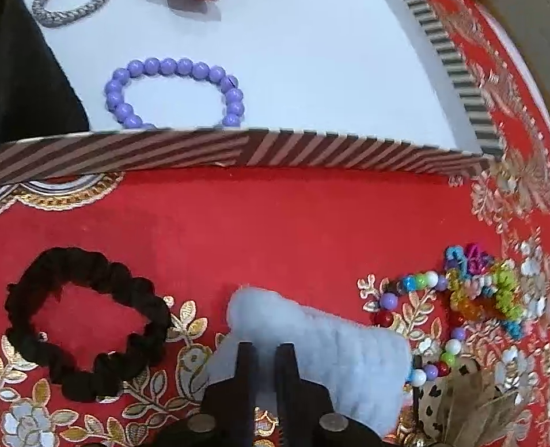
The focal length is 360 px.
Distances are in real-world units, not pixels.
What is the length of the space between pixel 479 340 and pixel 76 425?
0.772 feet

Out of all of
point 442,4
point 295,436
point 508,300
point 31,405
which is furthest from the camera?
point 442,4

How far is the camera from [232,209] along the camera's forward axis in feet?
0.55

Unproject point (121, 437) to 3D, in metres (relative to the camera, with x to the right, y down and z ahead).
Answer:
(-0.064, 0.087, 0.118)

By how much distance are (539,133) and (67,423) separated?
1.651 ft

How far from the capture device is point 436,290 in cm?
19.5

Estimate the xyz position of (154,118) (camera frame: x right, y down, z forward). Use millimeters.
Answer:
(-60, -55, 168)

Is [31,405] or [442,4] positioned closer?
[31,405]

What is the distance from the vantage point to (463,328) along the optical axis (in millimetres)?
195

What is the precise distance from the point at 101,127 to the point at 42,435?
0.15 m

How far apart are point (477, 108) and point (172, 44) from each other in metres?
0.21

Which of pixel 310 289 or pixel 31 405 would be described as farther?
pixel 310 289

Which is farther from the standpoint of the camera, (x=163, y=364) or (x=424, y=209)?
(x=424, y=209)

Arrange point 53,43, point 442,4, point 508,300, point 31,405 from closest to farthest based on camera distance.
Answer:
point 31,405 < point 53,43 < point 508,300 < point 442,4

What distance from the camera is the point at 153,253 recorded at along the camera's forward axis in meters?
0.15

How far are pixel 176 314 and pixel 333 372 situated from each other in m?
0.07

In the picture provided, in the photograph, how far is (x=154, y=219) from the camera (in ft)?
0.51

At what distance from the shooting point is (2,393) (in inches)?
4.15

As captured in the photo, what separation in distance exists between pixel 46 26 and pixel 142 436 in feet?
0.79

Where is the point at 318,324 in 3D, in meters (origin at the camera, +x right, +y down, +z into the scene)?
(0.017, 0.038, 0.131)

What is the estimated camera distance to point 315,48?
226 mm

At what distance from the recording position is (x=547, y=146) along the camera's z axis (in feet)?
1.08

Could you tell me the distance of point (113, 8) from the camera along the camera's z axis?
0.612 feet
